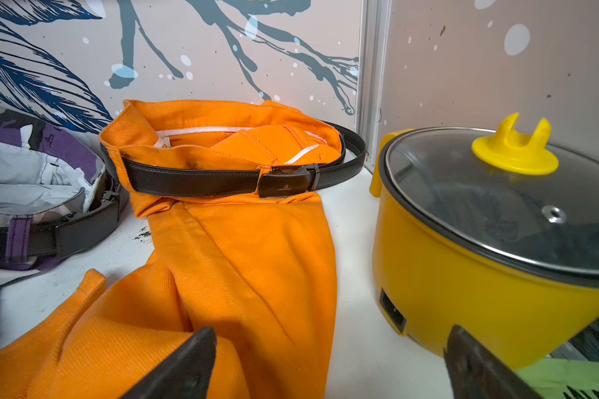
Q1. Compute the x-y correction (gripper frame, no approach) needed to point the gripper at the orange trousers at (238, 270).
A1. 7.6 cm to the left, then 4.2 cm down

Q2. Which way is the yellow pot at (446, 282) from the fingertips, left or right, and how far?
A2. 6.7 cm to the right

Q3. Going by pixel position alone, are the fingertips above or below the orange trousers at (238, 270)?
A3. below

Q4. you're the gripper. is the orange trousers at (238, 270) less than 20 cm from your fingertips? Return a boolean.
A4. true

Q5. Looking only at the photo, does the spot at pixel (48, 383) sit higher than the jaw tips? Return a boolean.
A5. false

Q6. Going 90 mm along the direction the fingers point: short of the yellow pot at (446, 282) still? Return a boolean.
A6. false

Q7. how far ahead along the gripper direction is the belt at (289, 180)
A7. about 21.9 cm

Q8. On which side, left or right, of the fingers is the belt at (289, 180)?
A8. left

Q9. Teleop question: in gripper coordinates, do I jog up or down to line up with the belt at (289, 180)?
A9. down

